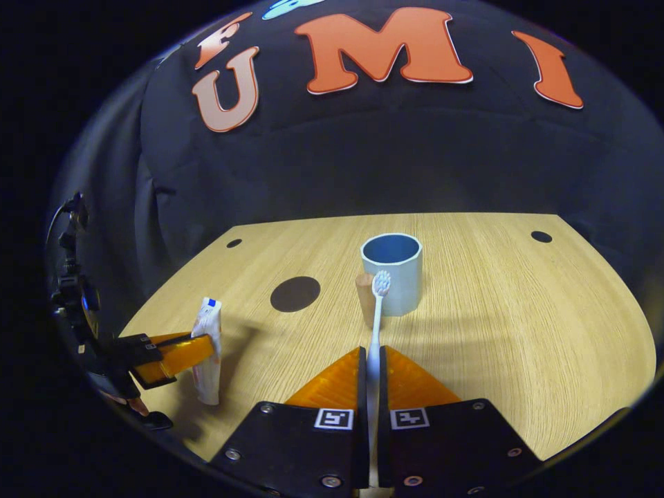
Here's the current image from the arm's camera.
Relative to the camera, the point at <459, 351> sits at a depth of twenty-one centimetres.
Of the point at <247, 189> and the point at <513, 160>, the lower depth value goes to the point at <513, 160>.
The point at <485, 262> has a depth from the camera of thirty-three centimetres.
